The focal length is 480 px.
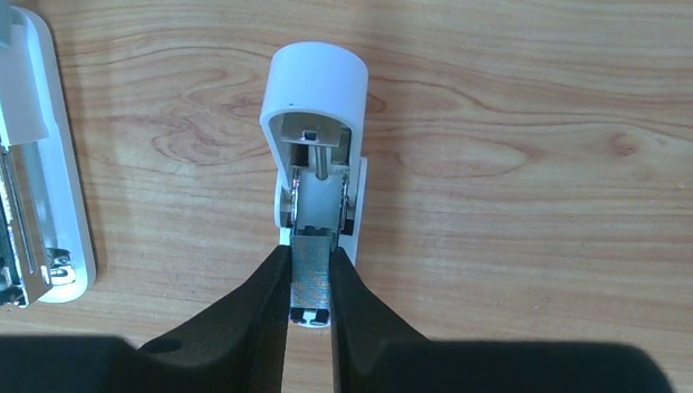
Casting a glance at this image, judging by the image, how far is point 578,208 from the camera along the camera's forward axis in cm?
16.9

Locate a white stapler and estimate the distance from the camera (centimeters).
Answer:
(316, 84), 9.5 centimeters

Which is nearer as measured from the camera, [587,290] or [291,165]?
[291,165]

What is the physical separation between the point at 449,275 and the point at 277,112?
107 millimetres

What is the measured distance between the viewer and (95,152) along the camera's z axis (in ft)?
0.561

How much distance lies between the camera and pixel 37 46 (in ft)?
0.498

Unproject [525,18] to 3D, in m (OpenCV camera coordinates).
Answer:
(0.057, -0.057, 0.153)

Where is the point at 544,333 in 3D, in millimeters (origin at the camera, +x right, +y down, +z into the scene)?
(74, 51, 182)

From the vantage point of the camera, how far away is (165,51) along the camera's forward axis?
0.527 ft

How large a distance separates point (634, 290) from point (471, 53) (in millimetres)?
104

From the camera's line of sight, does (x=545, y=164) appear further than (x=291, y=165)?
Yes

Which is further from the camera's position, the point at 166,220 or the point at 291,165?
the point at 166,220

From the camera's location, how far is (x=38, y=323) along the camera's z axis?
0.191 metres

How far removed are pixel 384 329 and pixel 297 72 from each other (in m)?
0.052

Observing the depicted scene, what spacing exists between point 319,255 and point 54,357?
12.1cm

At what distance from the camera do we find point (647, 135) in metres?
0.161

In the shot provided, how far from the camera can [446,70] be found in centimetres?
15.9

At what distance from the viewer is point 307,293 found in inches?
6.09
